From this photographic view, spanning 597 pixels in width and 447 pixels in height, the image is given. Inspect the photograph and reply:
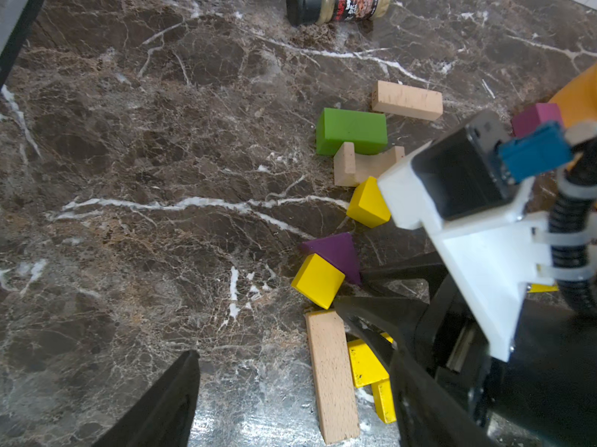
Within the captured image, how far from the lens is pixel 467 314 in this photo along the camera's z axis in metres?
0.128

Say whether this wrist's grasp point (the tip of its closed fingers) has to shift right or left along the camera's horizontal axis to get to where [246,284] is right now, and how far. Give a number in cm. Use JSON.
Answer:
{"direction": "left", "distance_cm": 4.3}

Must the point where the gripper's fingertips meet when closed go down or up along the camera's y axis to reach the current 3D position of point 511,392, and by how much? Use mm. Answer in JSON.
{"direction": "down", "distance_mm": 20}

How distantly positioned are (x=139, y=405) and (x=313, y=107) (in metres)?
0.256

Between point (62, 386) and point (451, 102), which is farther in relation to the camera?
point (451, 102)

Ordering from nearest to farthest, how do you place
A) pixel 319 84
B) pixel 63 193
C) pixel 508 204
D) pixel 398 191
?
pixel 508 204 → pixel 398 191 → pixel 63 193 → pixel 319 84

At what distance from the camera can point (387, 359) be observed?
0.169 meters

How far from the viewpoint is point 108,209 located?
0.206 m

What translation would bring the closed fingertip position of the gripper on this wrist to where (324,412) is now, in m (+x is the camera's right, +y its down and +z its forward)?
(0.021, 0.087, 0.099)

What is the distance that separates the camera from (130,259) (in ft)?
0.663

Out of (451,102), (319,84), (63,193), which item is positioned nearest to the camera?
(63,193)

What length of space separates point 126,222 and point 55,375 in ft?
0.369

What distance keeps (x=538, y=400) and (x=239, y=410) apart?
7.29 inches

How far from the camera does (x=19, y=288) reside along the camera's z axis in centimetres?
18.5

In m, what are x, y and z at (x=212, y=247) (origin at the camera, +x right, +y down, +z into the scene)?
(-0.074, 0.020, 0.216)

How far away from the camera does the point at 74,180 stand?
0.205 m

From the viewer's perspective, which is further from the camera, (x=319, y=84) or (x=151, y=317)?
(x=319, y=84)

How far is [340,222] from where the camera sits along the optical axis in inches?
9.51

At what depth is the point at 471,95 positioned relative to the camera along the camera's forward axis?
11.89 inches

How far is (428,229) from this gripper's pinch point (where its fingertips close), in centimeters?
7.5

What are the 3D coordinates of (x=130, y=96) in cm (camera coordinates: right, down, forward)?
(-15.4, -10.9, 22.6)

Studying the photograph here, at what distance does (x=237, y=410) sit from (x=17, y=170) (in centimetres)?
25.3

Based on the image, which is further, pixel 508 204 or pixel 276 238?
pixel 276 238

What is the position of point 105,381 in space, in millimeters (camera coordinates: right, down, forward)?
(-143, 110, 184)

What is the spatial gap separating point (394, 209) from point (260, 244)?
134 mm

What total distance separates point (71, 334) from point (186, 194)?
129mm

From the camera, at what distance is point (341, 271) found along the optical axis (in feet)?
0.666
